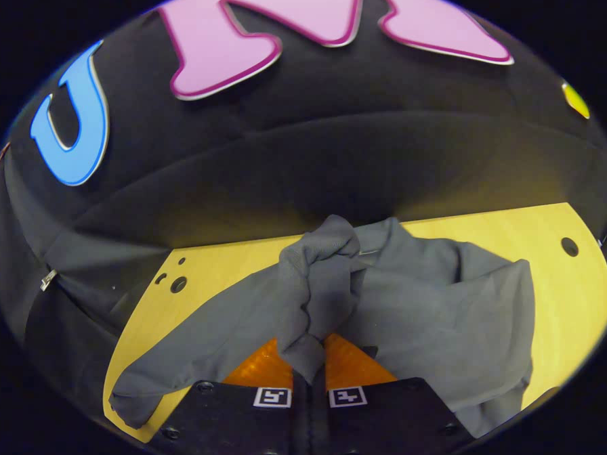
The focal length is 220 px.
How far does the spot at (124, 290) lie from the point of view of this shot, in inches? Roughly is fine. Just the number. 21
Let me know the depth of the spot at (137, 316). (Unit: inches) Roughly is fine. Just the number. 15
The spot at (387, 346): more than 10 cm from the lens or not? Yep
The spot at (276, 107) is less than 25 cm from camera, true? Yep
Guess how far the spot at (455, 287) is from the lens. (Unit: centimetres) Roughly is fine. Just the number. 21
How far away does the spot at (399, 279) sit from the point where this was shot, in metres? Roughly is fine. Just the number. 0.23
